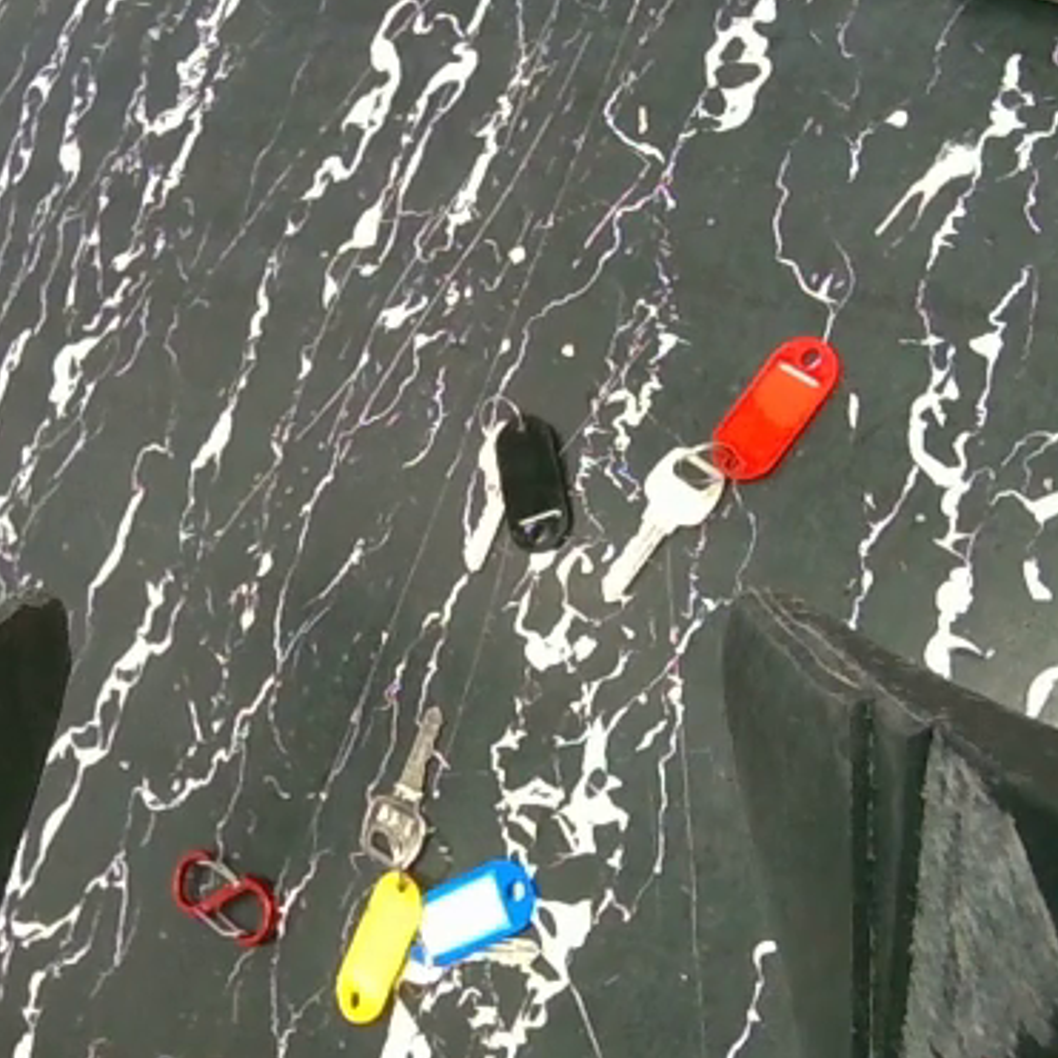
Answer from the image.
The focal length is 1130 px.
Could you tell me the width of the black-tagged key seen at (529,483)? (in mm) The black-tagged key seen at (529,483): about 24 mm.
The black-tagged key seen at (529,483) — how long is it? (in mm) I make the black-tagged key seen at (529,483) about 48 mm.
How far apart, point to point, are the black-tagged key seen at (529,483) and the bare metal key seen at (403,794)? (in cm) Best guess: 11.1 cm.
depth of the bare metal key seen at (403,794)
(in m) I'd say 0.371 m.
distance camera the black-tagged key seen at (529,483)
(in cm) I'd say 37.4 cm.
